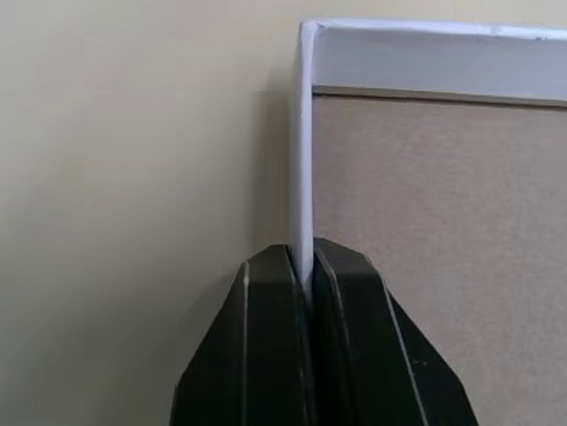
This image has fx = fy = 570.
**Question:** How far back from the lens is the point at (417,61)?
**Answer:** Judging by eye, the point at (417,61) is 11.4 cm from the camera.

**Question:** Can you measure the point at (417,61) to the point at (163,169)?
**Answer:** The direct distance between the point at (417,61) and the point at (163,169) works out to 5.5 cm.

**Question:** Camera-to-point at (134,174) range?
**Answer:** The estimated depth of the point at (134,174) from the camera is 11.8 cm.

**Question:** What distance is the point at (61,256) from the camera at?
**Answer:** In camera coordinates, the point at (61,256) has a depth of 10.9 cm.

